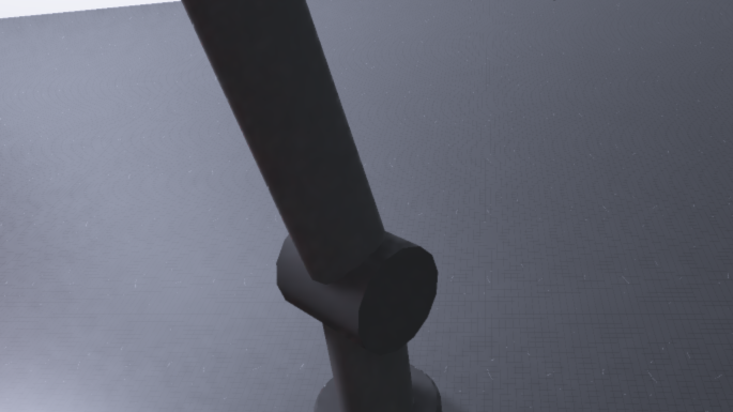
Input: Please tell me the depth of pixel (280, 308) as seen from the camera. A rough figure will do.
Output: 95 cm
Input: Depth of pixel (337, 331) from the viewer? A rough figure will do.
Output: 62 cm
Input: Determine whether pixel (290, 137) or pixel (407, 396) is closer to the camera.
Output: Pixel (290, 137)
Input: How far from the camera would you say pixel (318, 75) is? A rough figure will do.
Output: 50 cm
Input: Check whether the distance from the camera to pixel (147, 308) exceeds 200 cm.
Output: No
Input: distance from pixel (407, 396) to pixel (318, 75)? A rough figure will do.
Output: 36 cm
